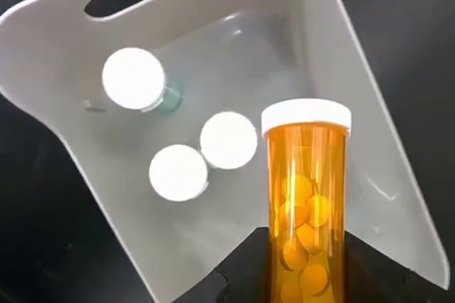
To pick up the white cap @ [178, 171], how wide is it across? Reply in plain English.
Around 2.6 cm, I'd say.

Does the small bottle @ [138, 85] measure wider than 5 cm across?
No

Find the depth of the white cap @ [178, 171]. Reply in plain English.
Its depth is about 14.7 cm.

